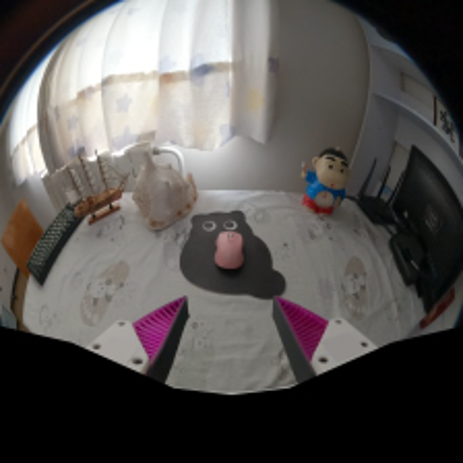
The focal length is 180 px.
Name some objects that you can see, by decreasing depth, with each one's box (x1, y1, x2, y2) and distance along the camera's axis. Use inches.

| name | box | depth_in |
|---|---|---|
| cartoon boy figurine | [302, 149, 349, 215] | 19.5 |
| wooden model sailing ship | [66, 153, 128, 225] | 17.5 |
| white decorative jug | [132, 153, 198, 229] | 16.6 |
| black bear mouse pad | [180, 211, 285, 300] | 15.8 |
| pink computer mouse | [215, 232, 244, 269] | 15.6 |

